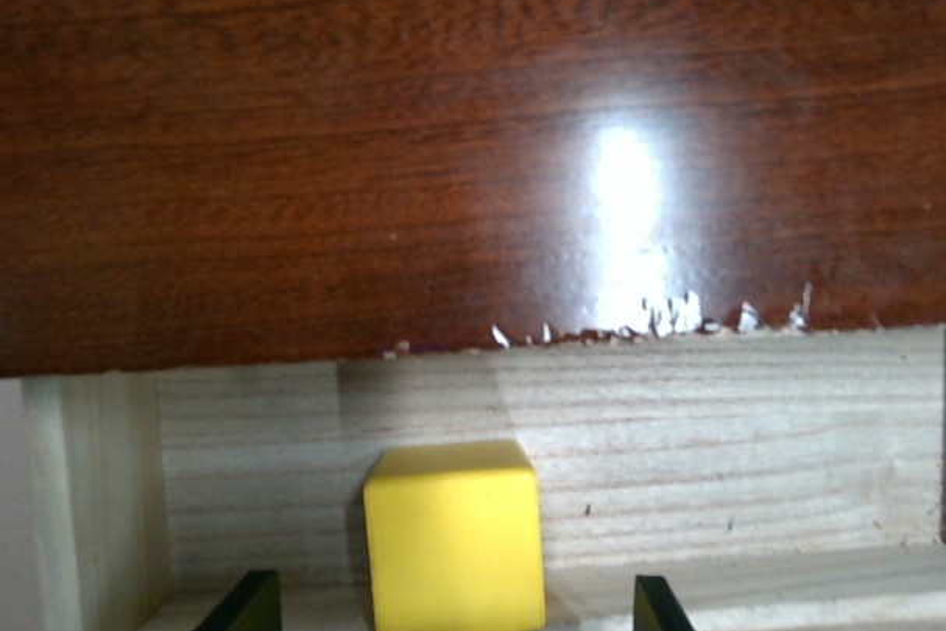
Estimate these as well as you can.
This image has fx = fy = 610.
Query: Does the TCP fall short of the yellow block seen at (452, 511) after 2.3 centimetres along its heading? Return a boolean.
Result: False
